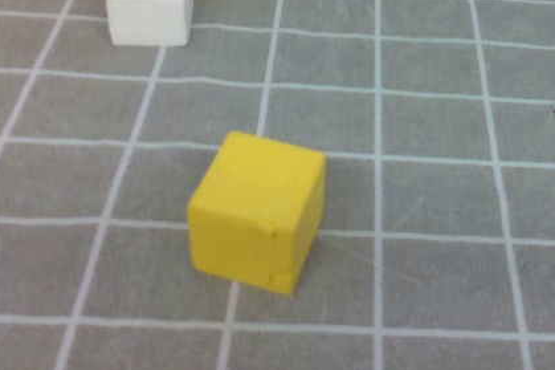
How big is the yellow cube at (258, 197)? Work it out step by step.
Physical span ≈ 4.7 cm
Endpoints: (236, 279), (274, 141)
Apparent span = √((274 - 236)² + (279 - 141)²) = 143 px
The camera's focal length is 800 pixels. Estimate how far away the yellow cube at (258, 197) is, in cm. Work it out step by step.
Distance from the camera = focal length · physical span / apparent span = 800 · 4.7 / 143 = 26.3 cm
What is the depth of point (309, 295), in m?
0.269
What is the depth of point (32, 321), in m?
0.253
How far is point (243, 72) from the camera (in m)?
0.350
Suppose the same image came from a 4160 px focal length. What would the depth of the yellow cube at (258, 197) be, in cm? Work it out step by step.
Distance from the camera = focal length · physical span / apparent span = 4160 · 4.7 / 143 = 136.7 cm
